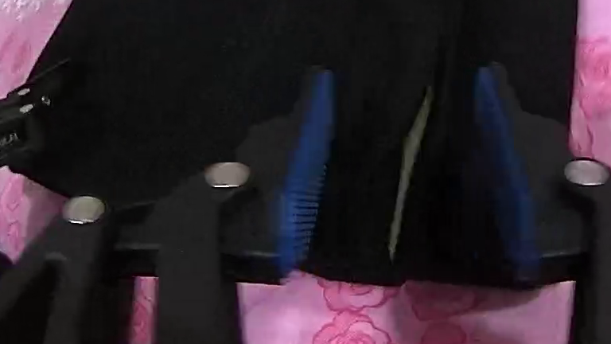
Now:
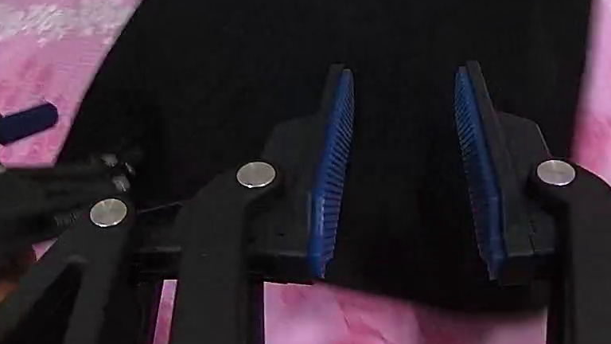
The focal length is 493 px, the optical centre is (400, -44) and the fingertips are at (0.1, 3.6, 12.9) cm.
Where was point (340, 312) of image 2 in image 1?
[320, 293]
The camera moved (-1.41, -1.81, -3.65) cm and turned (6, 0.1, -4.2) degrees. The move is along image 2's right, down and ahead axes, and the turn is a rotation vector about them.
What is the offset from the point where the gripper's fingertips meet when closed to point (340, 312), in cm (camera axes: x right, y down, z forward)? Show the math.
Match in image 1: (320, 293)
Lens distortion: too large to triangulate
Depth ≈ 18.0 cm
Right of the camera ≈ -2.7 cm
Down from the camera ≈ 16.2 cm
Offset = (right, down, depth) - fingertips = (-2.7, 16.2, 18.0) - (0.1, 3.6, 12.9) = (-2.8, 12.6, 5.1) cm
Is that point where the fingertips would close? no
